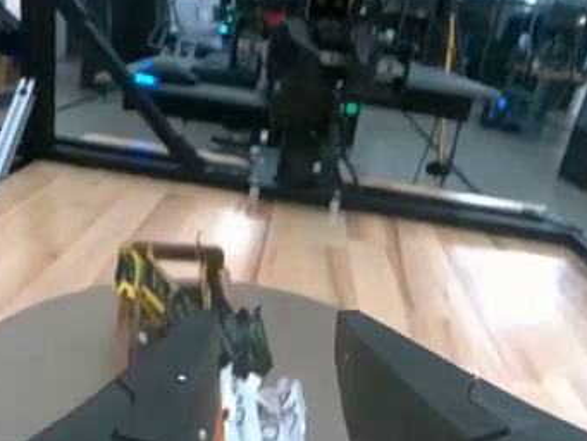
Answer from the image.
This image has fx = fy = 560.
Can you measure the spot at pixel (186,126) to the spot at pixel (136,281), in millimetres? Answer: 822
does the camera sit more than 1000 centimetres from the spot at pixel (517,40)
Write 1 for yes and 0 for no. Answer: 0
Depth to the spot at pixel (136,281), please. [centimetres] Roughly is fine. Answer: 33
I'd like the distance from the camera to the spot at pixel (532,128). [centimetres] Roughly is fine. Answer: 516
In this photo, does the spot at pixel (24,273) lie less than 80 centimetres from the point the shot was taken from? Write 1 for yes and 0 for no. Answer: 1
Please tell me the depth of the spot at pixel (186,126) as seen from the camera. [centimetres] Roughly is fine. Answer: 111
